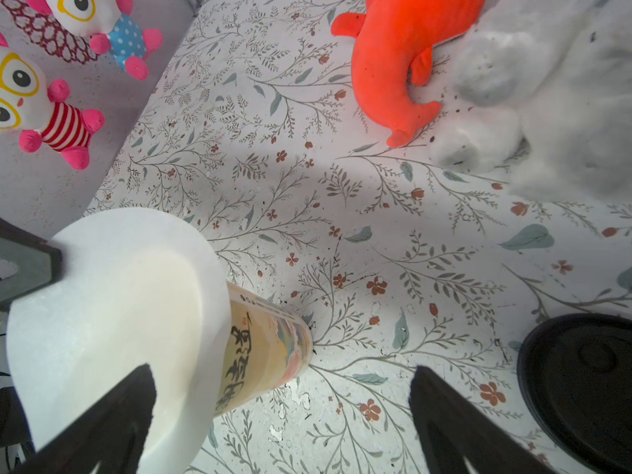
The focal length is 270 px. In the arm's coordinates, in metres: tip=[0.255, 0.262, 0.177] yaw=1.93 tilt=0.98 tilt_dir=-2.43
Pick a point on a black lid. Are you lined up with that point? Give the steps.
Black lid: pixel (597, 389)
Where the gripper would land, going straight down: (371, 372)
Offset right in the image ≈ 0.138 m
Offset up in the image ≈ -0.005 m
Image right, in the arm's axes = (cos(yaw), sin(yaw)) = (cos(1.93), sin(1.93)) = (-0.352, 0.936)
Image up, in the arm's axes = (-sin(yaw), cos(yaw)) = (-0.936, -0.352)
Move = offset right · image right + offset up · image up = 0.138 · (-0.352, 0.936) + (-0.005) · (-0.936, -0.352) = (-0.044, 0.131) m
New position = tip + move = (0.255, 0.262) + (-0.044, 0.131) = (0.211, 0.393) m
Length of the move = √((-0.044)² + 0.131²) = 0.138 m
Lined up (within 0.02 m)? 0.138 ≥ 0.02, so no
